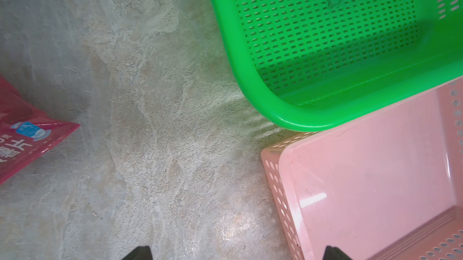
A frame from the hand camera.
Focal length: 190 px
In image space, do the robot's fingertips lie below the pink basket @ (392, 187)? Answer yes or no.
Yes.

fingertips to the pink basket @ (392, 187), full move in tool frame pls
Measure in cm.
Using the gripper's own axes, the move from the fingertips to the pink basket @ (392, 187) is 23.4 centimeters right, 9.2 centimeters down and 16.3 centimeters forward.

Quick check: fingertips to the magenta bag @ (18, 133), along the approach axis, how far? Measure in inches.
2.5 inches ahead.

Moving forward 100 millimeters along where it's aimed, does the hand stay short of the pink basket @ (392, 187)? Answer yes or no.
Yes

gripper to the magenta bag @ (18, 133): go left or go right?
The magenta bag @ (18, 133)? left.

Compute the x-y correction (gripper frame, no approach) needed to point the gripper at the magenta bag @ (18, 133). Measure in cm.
The alignment correction needed for the magenta bag @ (18, 133) in the gripper's own frame is 16.0 centimeters left and 3.5 centimeters up.

